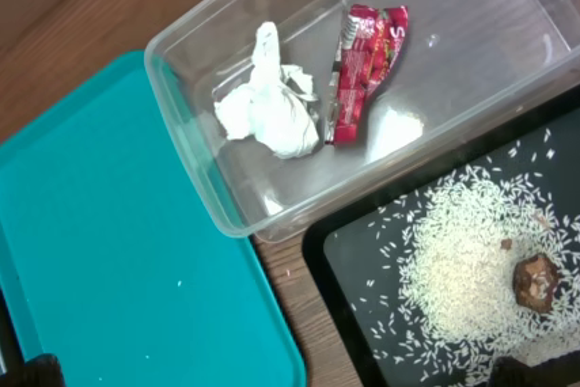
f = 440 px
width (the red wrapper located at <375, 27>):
4.3cm
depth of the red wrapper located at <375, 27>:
38.1cm
